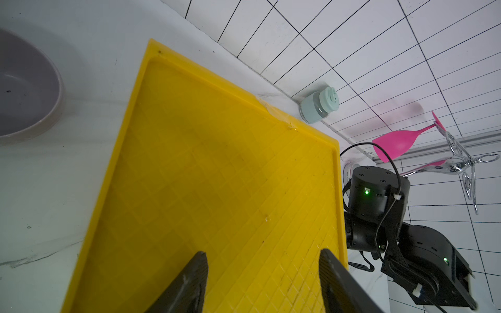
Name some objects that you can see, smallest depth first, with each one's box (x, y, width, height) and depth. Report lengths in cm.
yellow plastic tray: [62, 40, 285, 273]; 11.0 cm
pink spatula: [372, 124, 63, 38]; 55.7 cm

